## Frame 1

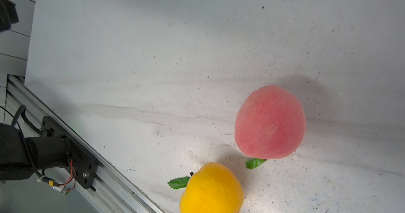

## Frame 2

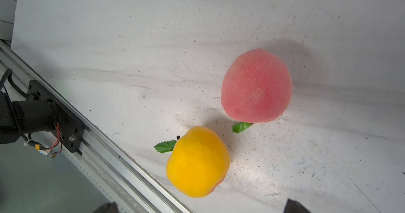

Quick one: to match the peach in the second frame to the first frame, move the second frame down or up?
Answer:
down
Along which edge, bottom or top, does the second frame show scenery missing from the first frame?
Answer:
bottom
